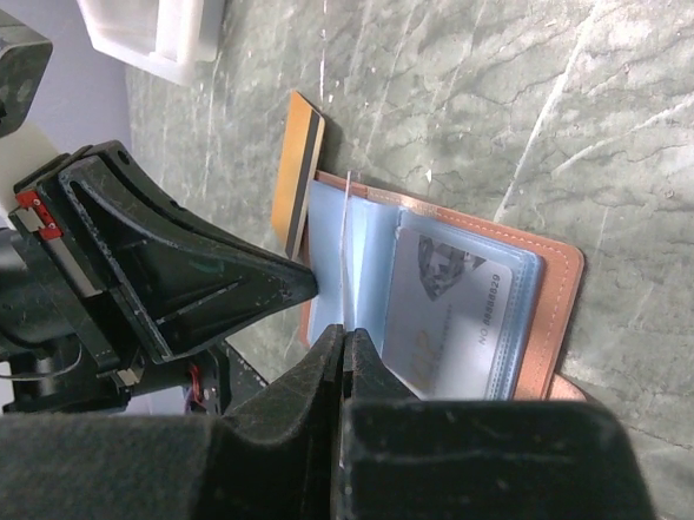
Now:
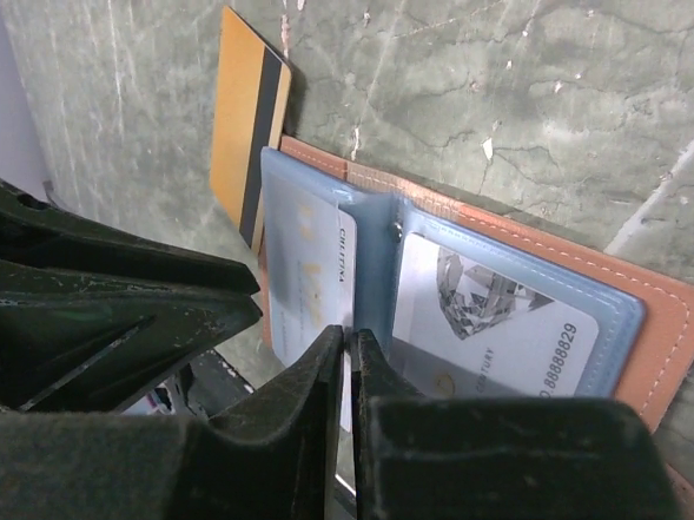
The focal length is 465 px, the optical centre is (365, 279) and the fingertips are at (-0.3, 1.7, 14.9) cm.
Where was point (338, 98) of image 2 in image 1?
[349, 154]
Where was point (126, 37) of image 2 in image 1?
[219, 126]
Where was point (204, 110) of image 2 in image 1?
[265, 171]
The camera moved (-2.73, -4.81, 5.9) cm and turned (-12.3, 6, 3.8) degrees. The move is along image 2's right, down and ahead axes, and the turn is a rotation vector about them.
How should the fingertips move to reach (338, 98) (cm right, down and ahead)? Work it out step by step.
In image 1: (349, 154)
Lens distortion: small
With the camera's turn undone = (349, 154) rotated by (12.3, -6, -3.8) degrees = (284, 40)
Disparity in y = 40 − 98 = -58 px
Pixels from centre = 40 − 279 = -239 px
Depth = (focal length × move down − pixels from centre × move ahead) ÷ disparity = (465 × (-4.81) − (-239) × 5.9) ÷ (-58) = (-2236.65 − (-1410.1)) ÷ (-58) = -826.55 ÷ (-58) = 14.3 cm
Right of the camera = (x − centre x) × depth ÷ focal length = (338 − 365) × 14.3 ÷ 465 = -0.8 cm
Down from the camera = (y − centre y) × depth ÷ focal length = (98 − 279) × 14.3 ÷ 465 = -5.6 cm
From the fingertips = (right, down, depth) − fingertips = (-0.8, -5.6, 14.3) − (-0.3, 1.7, 14.9) = (-0.5, -7.3, -0.6) cm
Is that point where the fingertips would close? no
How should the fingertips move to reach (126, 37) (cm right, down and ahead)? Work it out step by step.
In image 1: (219, 126)
Lens distortion: small, but the point shifts too little to triangulate reliably
Depth by eye ≈ 25.3 cm
Right of the camera ≈ -13.2 cm
Down from the camera ≈ -13.4 cm
From the fingertips = (right, down, depth) − fingertips = (-13.2, -13.4, 25.3) − (-0.3, 1.7, 14.9) = (-12.9, -15.1, 10.4) cm
Is that point where the fingertips would close? no
